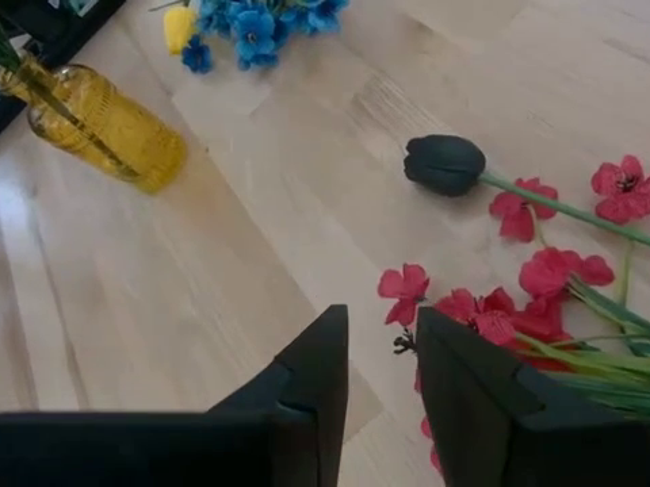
The scene depth at the dark bud located at column 444, row 163 is 24 centimetres.
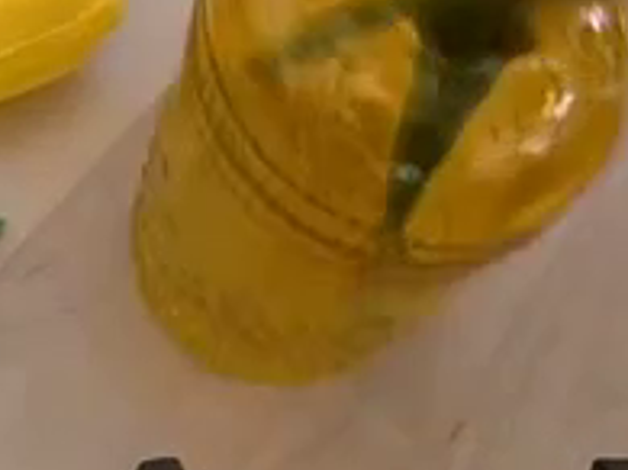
The scene depth at the yellow tulip located at column 1, row 11 is 20 centimetres.
